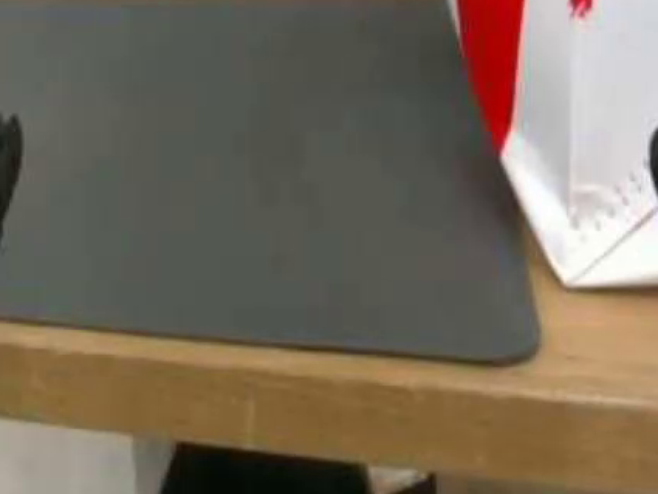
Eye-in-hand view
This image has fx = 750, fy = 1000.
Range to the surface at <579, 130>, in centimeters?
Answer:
Approx. 22.8 centimeters.
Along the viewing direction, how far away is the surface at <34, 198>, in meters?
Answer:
Approx. 0.298 meters.
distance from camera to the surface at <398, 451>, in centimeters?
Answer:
Approx. 21.2 centimeters.
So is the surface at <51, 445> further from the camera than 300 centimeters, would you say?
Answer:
No.
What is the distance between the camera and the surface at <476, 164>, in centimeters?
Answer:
Approx. 31.6 centimeters.
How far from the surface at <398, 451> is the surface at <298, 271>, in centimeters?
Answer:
Approx. 6.0 centimeters.
